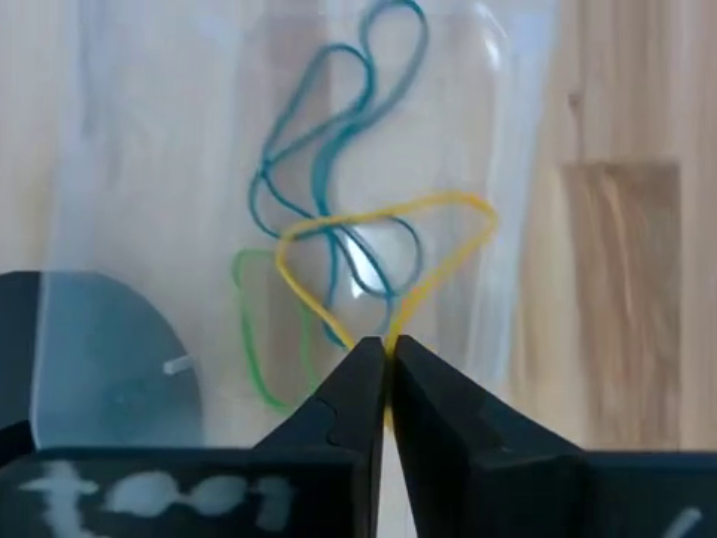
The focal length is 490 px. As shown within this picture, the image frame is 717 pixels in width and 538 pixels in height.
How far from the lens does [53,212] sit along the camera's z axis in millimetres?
240

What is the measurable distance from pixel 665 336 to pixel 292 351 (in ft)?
0.478

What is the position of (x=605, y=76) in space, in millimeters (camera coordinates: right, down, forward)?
(93, -72, 184)

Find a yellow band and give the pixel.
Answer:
[378, 245]

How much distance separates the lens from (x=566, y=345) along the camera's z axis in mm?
187

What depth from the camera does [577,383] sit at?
186 mm

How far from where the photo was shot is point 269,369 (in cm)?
21.3

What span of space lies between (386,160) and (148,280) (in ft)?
0.411

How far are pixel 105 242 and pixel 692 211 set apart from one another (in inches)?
9.92

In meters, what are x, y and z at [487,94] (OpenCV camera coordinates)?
(0.051, -0.069, 0.193)

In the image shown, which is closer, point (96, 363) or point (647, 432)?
point (647, 432)

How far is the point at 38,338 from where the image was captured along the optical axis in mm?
212

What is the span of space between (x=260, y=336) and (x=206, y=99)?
11.2 centimetres

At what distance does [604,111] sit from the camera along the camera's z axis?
0.184 meters

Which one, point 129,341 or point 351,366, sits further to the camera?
point 129,341

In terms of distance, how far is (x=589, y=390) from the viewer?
185mm

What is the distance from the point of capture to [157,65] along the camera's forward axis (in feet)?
0.746

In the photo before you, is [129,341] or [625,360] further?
[129,341]
